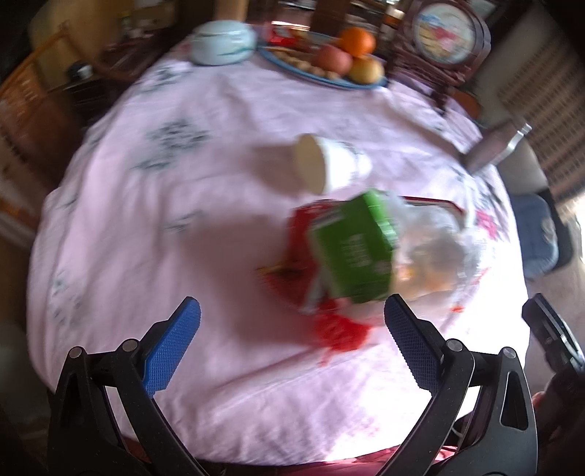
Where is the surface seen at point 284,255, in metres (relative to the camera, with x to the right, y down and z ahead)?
(-0.010, 0.022, 0.240)

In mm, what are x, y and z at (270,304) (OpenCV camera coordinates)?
(-23, 71, 220)

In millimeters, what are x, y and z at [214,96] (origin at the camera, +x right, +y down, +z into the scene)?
(-132, -232, 311)

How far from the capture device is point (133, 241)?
20.7 cm

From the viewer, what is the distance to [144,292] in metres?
0.192

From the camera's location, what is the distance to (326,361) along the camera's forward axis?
0.679ft

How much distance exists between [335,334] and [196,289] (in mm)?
139

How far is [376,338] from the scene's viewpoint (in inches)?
8.95

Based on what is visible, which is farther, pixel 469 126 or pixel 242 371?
pixel 469 126

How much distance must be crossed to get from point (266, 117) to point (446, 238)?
0.959 ft

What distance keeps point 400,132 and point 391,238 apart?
0.340 metres

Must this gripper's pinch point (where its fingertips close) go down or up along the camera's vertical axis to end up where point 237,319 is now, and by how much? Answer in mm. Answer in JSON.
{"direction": "down", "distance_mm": 49}

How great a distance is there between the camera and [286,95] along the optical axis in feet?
1.129

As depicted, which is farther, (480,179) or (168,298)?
(480,179)

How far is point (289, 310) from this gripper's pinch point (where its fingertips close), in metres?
0.100

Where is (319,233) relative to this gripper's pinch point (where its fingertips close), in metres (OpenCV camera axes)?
(0.020, -0.036, 0.044)

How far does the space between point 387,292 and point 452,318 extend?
206mm

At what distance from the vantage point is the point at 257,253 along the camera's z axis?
23.5 cm

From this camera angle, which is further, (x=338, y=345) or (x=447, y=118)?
(x=447, y=118)

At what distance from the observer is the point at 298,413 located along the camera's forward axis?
17.6 cm

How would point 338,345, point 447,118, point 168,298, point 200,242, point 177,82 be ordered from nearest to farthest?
1. point 338,345
2. point 168,298
3. point 200,242
4. point 177,82
5. point 447,118

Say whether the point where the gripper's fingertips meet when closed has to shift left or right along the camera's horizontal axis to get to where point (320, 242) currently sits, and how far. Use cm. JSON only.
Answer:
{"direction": "right", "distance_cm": 2.1}

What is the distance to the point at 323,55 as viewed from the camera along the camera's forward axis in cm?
35.4

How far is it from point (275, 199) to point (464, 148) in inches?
21.72

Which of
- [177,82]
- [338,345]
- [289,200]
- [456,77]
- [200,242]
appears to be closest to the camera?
[338,345]

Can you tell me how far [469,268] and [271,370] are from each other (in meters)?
0.197

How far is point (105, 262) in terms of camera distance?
0.189 metres
